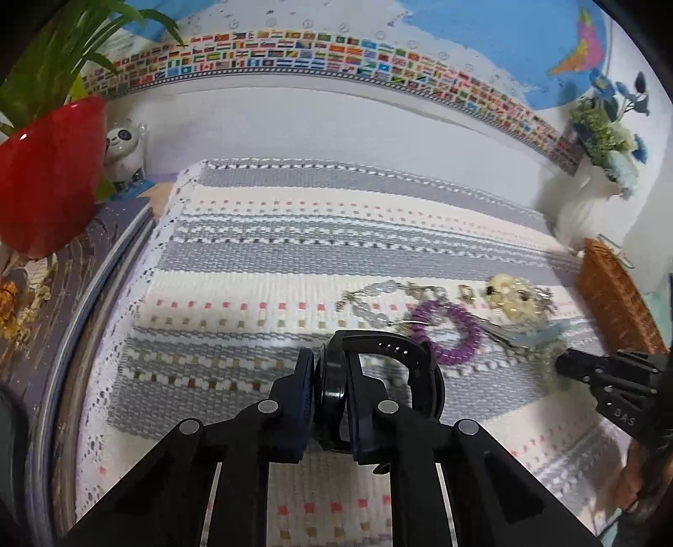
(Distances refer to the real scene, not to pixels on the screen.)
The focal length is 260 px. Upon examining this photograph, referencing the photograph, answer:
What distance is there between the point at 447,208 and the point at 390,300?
18.0cm

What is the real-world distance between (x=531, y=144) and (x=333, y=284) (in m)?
0.404

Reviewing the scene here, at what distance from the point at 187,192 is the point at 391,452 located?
11.07 inches

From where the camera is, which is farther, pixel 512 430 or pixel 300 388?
pixel 512 430

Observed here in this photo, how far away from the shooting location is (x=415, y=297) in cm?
19.0

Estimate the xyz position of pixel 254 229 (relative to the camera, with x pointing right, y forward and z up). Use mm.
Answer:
(-66, 214, 51)

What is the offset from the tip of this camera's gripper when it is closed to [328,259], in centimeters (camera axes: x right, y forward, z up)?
(-0.2, 7.3, 5.7)

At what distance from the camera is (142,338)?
0.132 meters

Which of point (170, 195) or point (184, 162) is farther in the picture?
point (184, 162)

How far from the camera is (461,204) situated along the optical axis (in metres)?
0.301

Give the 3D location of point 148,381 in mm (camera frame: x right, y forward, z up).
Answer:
(-106, 116, -54)

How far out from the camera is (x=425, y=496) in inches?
1.64

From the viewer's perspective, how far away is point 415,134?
282mm

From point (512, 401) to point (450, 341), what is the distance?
0.223ft

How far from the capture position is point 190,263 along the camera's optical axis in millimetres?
179

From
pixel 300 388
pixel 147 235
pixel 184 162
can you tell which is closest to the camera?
pixel 300 388

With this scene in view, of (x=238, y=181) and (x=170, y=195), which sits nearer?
(x=170, y=195)

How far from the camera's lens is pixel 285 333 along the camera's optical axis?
0.155 metres

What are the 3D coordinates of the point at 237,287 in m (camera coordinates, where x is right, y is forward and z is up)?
(-0.065, 0.172, 0.001)

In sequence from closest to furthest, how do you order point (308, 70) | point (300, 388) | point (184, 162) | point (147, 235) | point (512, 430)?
point (300, 388)
point (512, 430)
point (147, 235)
point (308, 70)
point (184, 162)

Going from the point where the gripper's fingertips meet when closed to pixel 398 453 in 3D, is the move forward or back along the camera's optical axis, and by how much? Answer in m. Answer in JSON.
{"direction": "back", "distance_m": 0.073}

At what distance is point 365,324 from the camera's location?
16.7 centimetres

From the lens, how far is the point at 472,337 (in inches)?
6.39

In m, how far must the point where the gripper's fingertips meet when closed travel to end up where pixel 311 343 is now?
0.025

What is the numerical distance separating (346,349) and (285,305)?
0.066m

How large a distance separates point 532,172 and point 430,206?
0.844 ft

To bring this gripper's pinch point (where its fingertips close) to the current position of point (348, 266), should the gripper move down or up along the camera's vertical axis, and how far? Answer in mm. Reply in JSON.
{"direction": "up", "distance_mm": 52}
